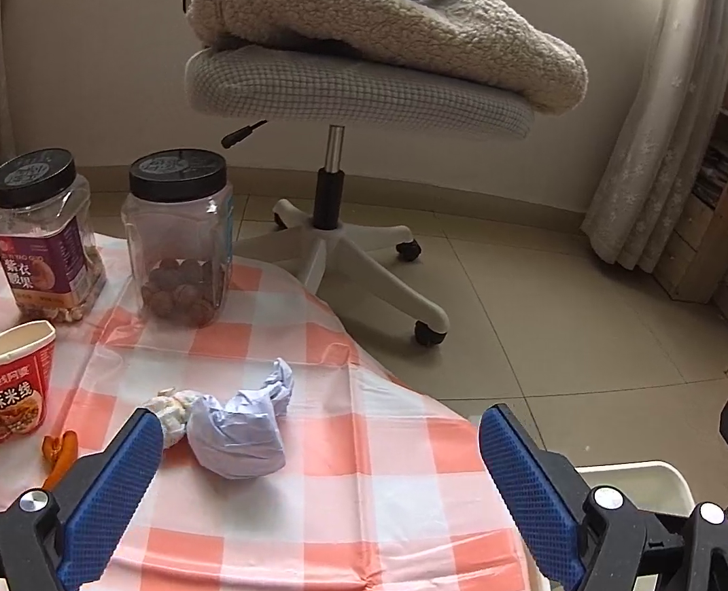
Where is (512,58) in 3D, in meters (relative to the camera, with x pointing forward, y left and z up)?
(0.446, -0.195, 0.298)

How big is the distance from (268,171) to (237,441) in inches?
43.07

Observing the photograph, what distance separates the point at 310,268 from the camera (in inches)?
30.05

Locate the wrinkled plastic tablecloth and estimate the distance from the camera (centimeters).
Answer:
(260, 541), 25.1 centimeters

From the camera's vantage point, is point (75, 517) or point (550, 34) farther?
point (550, 34)

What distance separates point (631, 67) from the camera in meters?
1.089

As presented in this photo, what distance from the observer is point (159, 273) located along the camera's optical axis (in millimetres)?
368

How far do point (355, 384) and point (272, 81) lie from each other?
30.8 centimetres

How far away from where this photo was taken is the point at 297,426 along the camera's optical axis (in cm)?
33.7

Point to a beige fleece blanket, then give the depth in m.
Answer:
(384, 25), 0.395 m

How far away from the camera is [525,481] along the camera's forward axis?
0.087m

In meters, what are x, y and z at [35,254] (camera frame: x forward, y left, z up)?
(0.307, 0.309, 0.041)

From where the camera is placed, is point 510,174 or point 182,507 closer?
point 182,507

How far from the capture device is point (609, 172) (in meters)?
1.195

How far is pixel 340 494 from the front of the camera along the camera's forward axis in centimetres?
29.4

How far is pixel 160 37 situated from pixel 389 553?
1.246m

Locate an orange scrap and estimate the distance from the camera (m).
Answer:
(56, 454), 0.238 m

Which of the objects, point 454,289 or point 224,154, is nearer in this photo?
point 454,289

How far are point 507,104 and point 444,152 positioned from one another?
803mm

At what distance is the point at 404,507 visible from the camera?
0.292 meters
